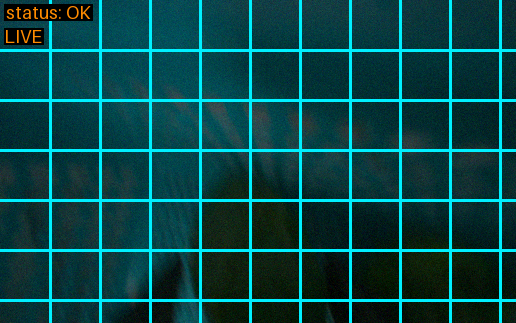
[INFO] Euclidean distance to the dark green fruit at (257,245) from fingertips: 1.9 cm.
